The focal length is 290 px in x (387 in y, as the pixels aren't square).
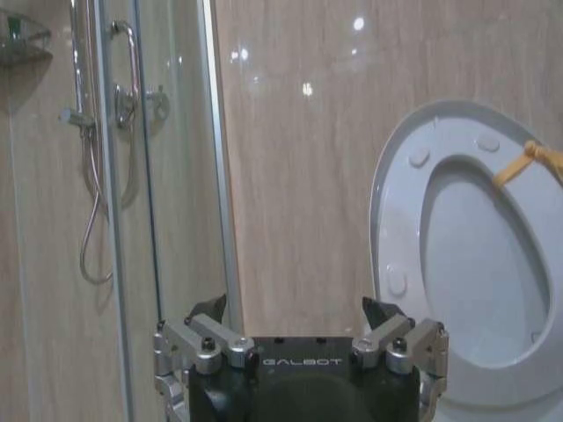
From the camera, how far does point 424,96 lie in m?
0.812

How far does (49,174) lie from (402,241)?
1186mm

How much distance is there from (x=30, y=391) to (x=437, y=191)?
1391mm

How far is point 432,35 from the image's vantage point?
81.1cm

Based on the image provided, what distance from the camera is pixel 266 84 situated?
0.903 metres

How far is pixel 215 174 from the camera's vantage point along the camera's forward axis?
0.887 meters

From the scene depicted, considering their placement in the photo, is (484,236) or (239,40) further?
(239,40)

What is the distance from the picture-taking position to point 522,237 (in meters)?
0.527

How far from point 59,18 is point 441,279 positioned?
136.8cm

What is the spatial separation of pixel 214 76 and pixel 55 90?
628 millimetres

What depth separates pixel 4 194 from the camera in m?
1.083

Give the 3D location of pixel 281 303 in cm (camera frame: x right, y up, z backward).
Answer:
(-1.3, -20.2, -88.7)

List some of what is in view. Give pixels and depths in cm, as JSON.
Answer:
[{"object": "raised lid", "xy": [484, 255], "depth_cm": 55.0}]

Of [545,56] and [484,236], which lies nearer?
[484,236]

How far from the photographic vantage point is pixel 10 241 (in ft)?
3.500

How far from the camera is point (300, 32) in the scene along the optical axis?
2.901ft

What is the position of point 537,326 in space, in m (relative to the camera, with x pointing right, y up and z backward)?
(0.451, -0.147, -0.511)

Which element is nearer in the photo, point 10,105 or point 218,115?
point 218,115
